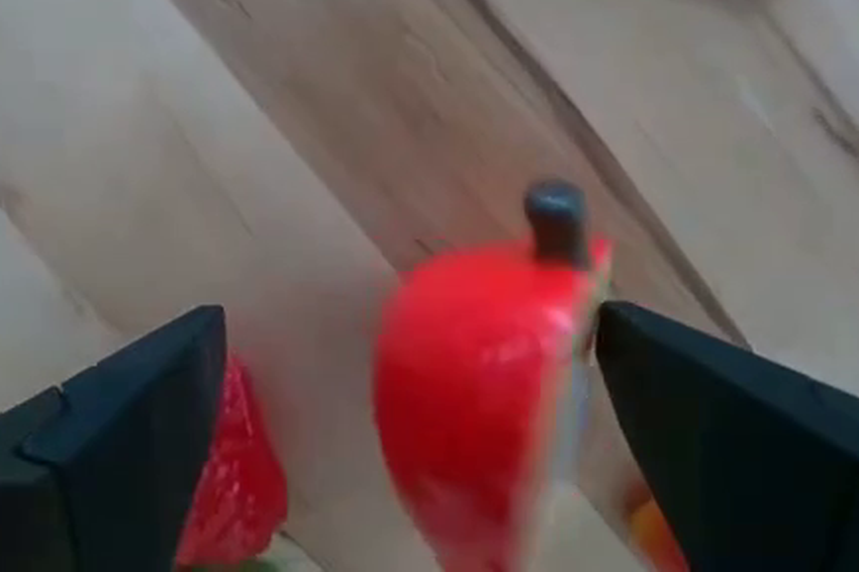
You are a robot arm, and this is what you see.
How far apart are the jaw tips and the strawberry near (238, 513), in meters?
The strawberry near (238, 513) is 0.046 m away.
